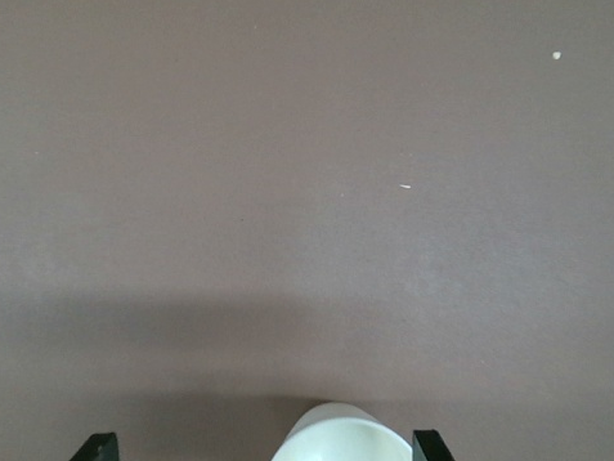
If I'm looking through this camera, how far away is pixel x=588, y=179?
0.307m
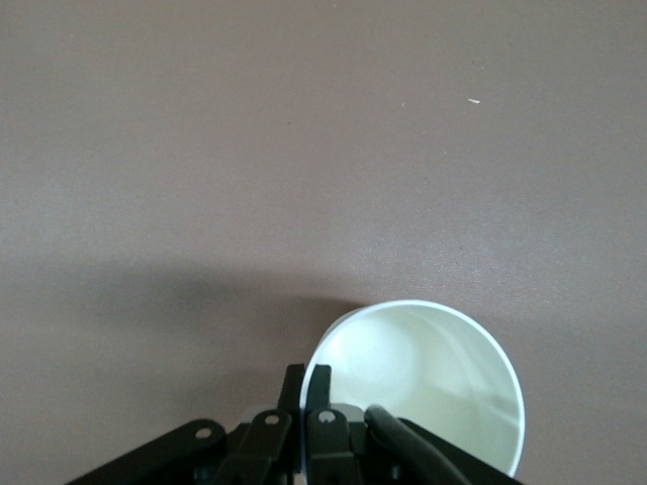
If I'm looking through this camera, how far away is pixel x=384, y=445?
0.103m
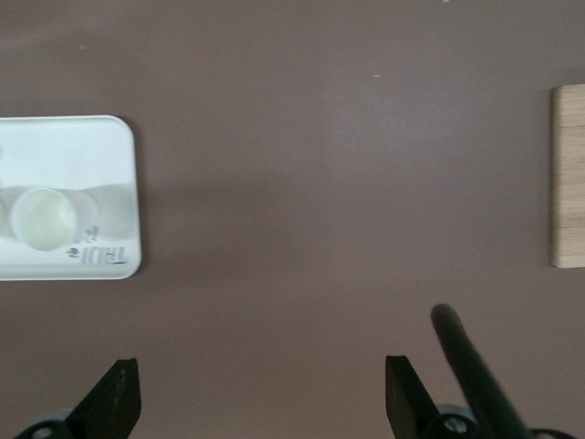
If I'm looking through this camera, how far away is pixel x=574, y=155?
0.533m
